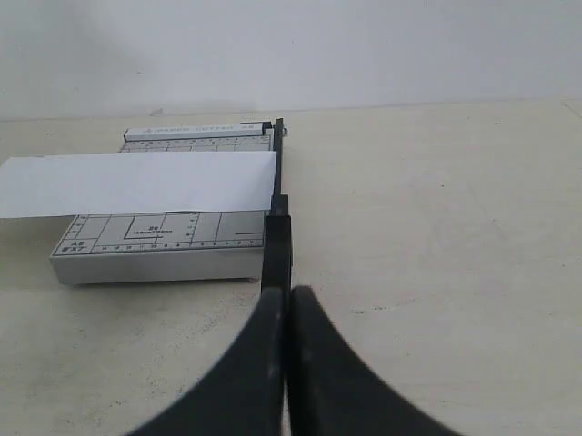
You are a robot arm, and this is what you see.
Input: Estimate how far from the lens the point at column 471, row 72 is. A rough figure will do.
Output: 64 cm
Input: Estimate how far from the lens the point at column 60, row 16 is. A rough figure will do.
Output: 61 cm
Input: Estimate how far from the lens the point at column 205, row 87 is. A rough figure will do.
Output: 67 cm
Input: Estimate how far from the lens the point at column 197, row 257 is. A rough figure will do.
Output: 37 cm
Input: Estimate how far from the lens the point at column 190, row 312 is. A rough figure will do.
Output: 36 cm
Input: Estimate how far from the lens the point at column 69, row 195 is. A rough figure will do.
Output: 44 cm
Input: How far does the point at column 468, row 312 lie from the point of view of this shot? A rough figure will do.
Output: 35 cm
